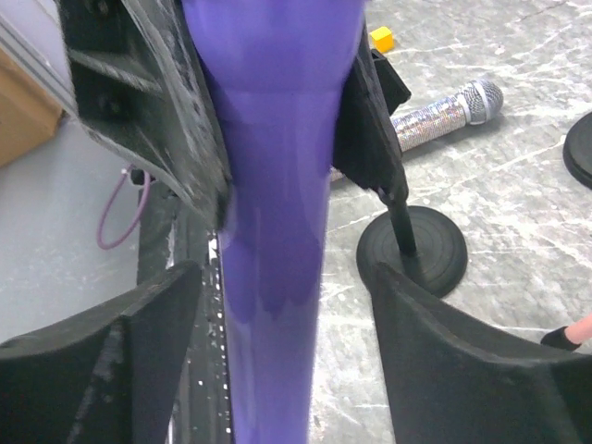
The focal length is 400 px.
Is the spot at 180,391 nearer to the point the photo was taken from than the spot at 342,135?
Options: No | Yes
No
I'd like the distance from the camera to the spot at 308,116.
Options: 5 cm | 10 cm | 2 cm
10 cm
So how far away from us is the spot at 81,229 in this picture?
Options: 108 cm | 63 cm
63 cm
What distance is the spot at 263,298 from the camera at?
Options: 6 cm | 12 cm
12 cm
What's the range from the camera to the spot at 424,97?
Options: 53 cm | 37 cm | 110 cm | 77 cm
53 cm
Can you tell how far the spot at 136,242 is from the camera?
Options: 26 cm | 6 cm | 12 cm | 57 cm
57 cm
